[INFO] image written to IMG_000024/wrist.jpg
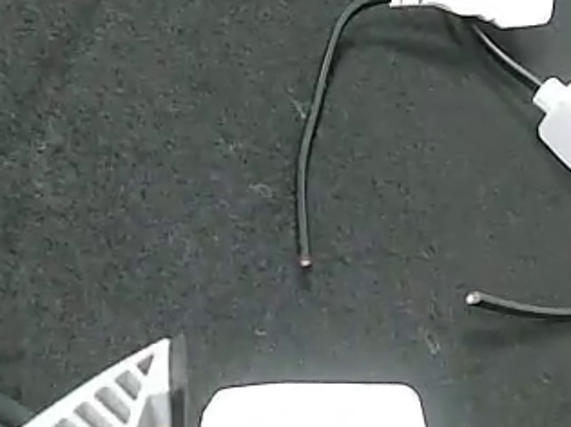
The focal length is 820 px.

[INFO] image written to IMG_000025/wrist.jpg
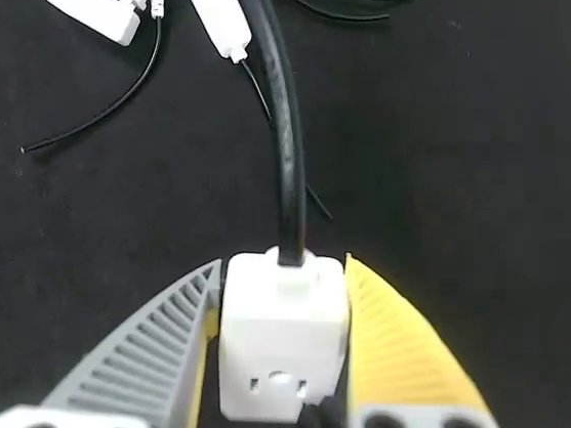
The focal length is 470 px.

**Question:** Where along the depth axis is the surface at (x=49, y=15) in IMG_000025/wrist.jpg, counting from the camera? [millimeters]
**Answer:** 294 mm

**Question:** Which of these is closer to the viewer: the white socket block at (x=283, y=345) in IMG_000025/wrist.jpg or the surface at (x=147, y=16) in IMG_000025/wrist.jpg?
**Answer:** The white socket block at (x=283, y=345) in IMG_000025/wrist.jpg

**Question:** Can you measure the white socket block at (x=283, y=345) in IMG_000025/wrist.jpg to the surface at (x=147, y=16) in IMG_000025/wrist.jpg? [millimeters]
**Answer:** 277 mm

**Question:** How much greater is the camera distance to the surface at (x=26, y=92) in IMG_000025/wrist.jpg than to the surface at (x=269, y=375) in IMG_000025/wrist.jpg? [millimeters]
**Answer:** 165 mm

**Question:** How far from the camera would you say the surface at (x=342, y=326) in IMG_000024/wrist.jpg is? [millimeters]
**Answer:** 224 mm

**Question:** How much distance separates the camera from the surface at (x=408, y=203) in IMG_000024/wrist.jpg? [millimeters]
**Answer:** 259 mm

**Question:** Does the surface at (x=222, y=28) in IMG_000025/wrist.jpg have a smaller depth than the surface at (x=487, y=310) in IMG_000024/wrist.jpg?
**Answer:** No

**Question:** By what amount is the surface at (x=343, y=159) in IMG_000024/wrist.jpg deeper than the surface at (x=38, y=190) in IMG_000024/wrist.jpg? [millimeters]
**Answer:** 46 mm

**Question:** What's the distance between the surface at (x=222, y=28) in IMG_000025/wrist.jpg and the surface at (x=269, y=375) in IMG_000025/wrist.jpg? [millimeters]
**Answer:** 262 mm

